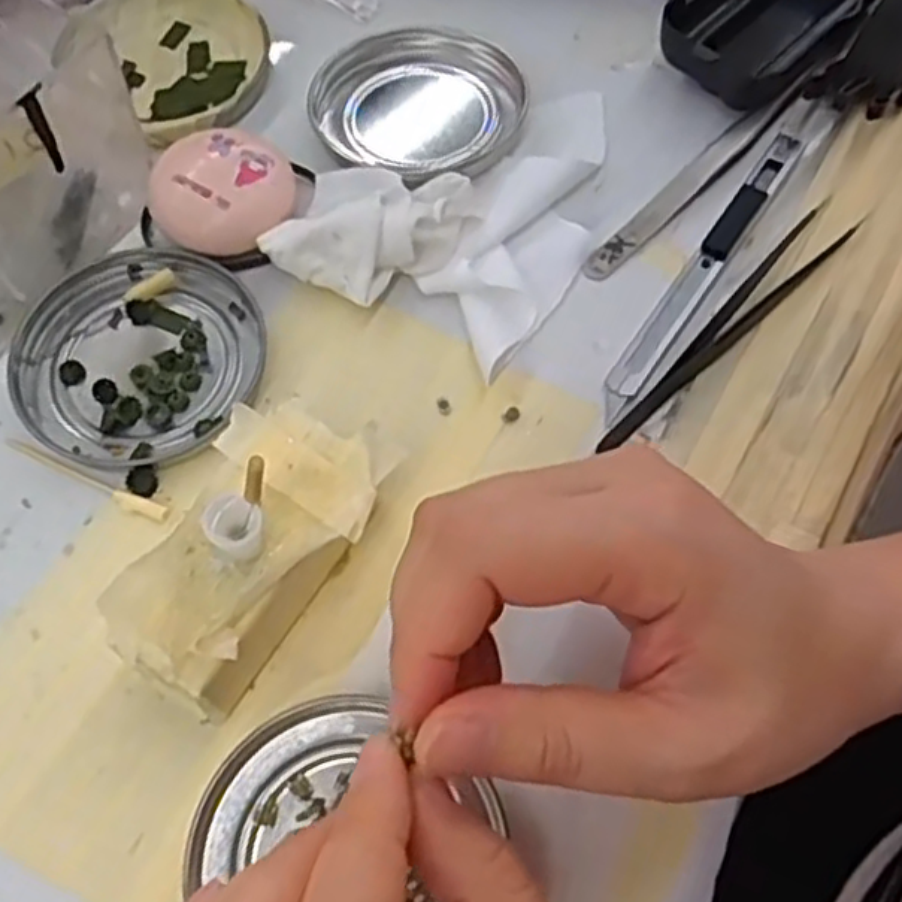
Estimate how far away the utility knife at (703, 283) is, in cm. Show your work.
Opposite edges: (795, 136), (605, 413)
Real size across the view ~ 11.6 cm
Size in pixels = sqrt((795 - 605)**2 + (413 - 136)**2) = 336 px
Focal length ~ 940 px
Depth = focal length * real size / size in pixels = 940 * 11.6 / 336 = 32.5 cm
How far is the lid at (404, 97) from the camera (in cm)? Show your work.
Opposite edges: (307, 107), (527, 107)
Real size across the view ~ 8.2 cm
Size in pixels = 527 - 307 = 220 px
Depth = focal length * real size / size in pixels = 940 * 8.2 / 220 = 35.0 cm
